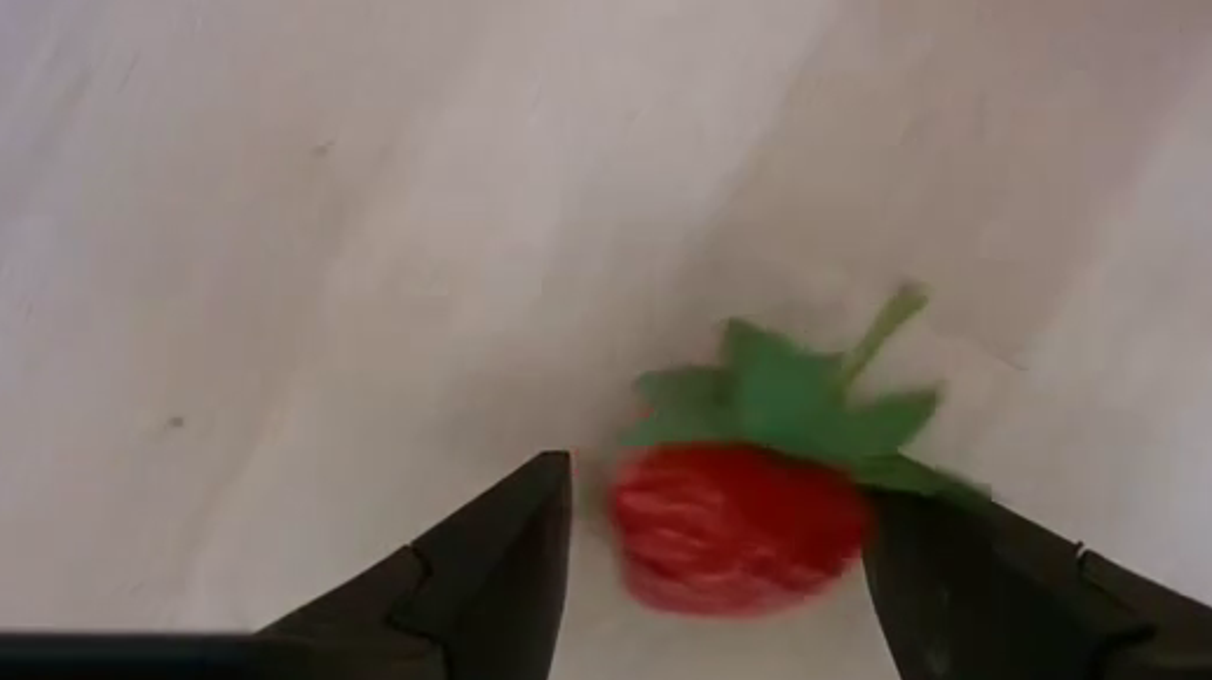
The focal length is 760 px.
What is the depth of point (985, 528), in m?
0.076
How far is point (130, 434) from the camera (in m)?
0.113
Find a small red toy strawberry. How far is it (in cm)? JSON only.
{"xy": [744, 519], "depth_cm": 9.2}
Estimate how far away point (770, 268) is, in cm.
10.7
